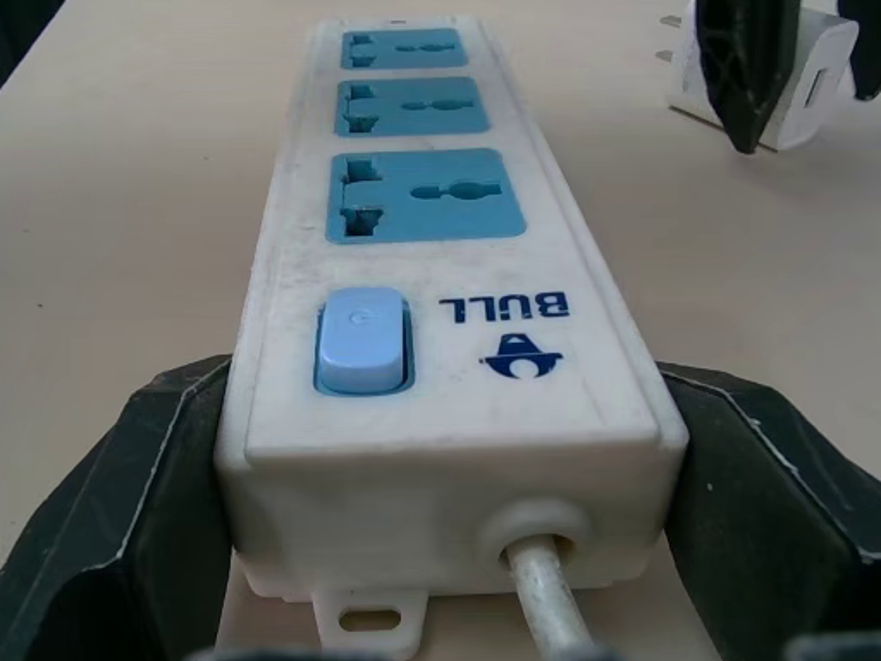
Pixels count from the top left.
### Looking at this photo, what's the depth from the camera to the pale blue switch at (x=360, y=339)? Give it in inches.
3.3in

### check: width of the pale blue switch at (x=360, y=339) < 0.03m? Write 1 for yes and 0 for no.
1

